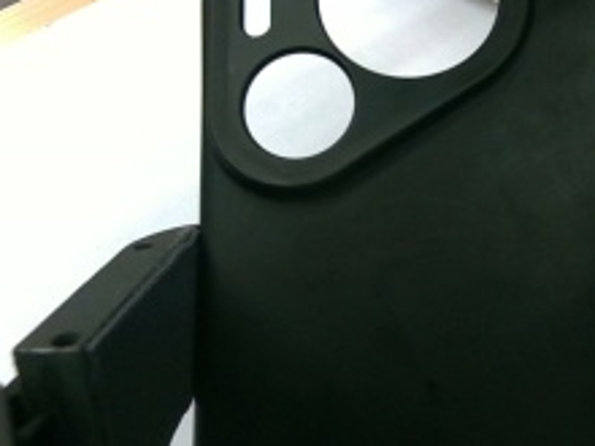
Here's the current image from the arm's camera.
In camera coordinates, the case at pixel (431, 301) has a depth of 83 millimetres.
Point (225, 360) appears at a camera distance of 88 millimetres.
The camera is separated from point (526, 355) by 81 millimetres.
Point (225, 360) and the case at pixel (431, 301) sit about 31 millimetres from each other.
The distance from the camera to point (144, 168) is 272 millimetres.
Between point (17, 187) and point (328, 6), the one that lies farther from the camera is point (328, 6).
